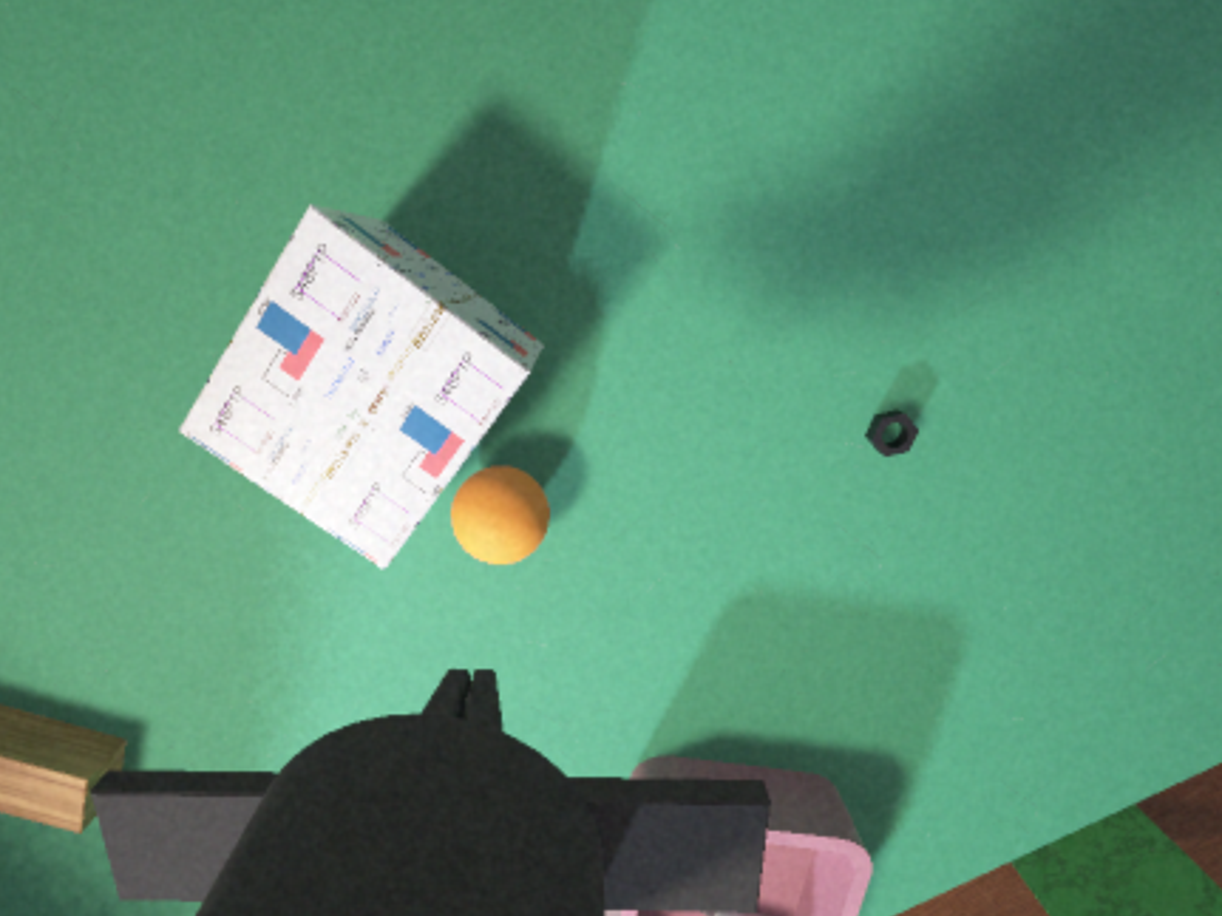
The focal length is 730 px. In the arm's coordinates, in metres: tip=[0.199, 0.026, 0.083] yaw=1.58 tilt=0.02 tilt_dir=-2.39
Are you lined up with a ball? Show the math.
Ball: pixel (500, 514)
Spot straight below the gripper: (515, 519)
Gap right in the picture ~ -0.006 m
Gap up in the picture ~ 0.002 m
Picture right, in the arm's axes = (cos(yaw), sin(yaw)) = (cos(1.58), sin(1.58)) = (-0.009, 1.000)
Picture up, in the arm's axes = (-sin(yaw), cos(yaw)) = (-1.000, -0.009)
Move = gap right * picture right + gap up * picture up = -0.006 * (-0.009, 1.000) + 0.002 * (-1.000, -0.009) = (-0.002, -0.006) m
Target = tip + move = (0.199, 0.026) + (-0.002, -0.006) = (0.197, 0.020) m
Length of the move = sqrt((-0.002)**2 + (-0.006)**2) = 0.006 m
Lined up (within 0.02 m)? 0.006 < 0.02, so yes
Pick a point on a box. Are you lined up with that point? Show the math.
Box: pixel (358, 381)
Spot straight below the gripper: (515, 519)
Gap right in the picture ~ -0.043 m
Gap up in the picture ~ 0.058 m
Picture right, in the arm's axes = (cos(yaw), sin(yaw)) = (cos(1.58), sin(1.58)) = (-0.009, 1.000)
Picture up, in the arm's axes = (-sin(yaw), cos(yaw)) = (-1.000, -0.009)
Move = gap right * picture right + gap up * picture up = -0.043 * (-0.009, 1.000) + 0.058 * (-1.000, -0.009) = (-0.058, -0.044) m
Target = tip + move = (0.199, 0.026) + (-0.058, -0.044) = (0.141, -0.018) m
Length of the move = sqrt((-0.058)**2 + (-0.044)**2) = 0.073 m
Lined up (within 0.02 m)? 0.073 >= 0.02, so no
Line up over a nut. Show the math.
Nut: pixel (900, 440)
Spot straight below the gripper: (515, 519)
Gap right in the picture ~ 0.154 m
Gap up in the picture ~ 0.025 m
Picture right, in the arm's axes = (cos(yaw), sin(yaw)) = (cos(1.58), sin(1.58)) = (-0.009, 1.000)
Picture up, in the arm's axes = (-sin(yaw), cos(yaw)) = (-1.000, -0.009)
Move = gap right * picture right + gap up * picture up = 0.154 * (-0.009, 1.000) + 0.025 * (-1.000, -0.009) = (-0.026, 0.154) m
Target = tip + move = (0.199, 0.026) + (-0.026, 0.154) = (0.173, 0.180) m
Length of the move = sqrt((-0.026)**2 + 0.154**2) = 0.156 m
Lined up before the move (within 0.02 m)? 0.156 >= 0.02, so no
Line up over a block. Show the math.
Block: pixel (15, 761)
Spot straight below the gripper: (515, 519)
Gap right in the picture ~ -0.231 m
Gap up in the picture ~ -0.123 m
Picture right, in the arm's axes = (cos(yaw), sin(yaw)) = (cos(1.58), sin(1.58)) = (-0.009, 1.000)
Picture up, in the arm's axes = (-sin(yaw), cos(yaw)) = (-1.000, -0.009)
Move = gap right * picture right + gap up * picture up = -0.231 * (-0.009, 1.000) + (-0.123) * (-1.000, -0.009) = (0.125, -0.230) m
Target = tip + move = (0.199, 0.026) + (0.125, -0.230) = (0.324, -0.204) m
Length of the move = sqrt(0.125**2 + (-0.230)**2) = 0.262 m
Lined up before the move (within 0.02 m)? 0.262 >= 0.02, so no
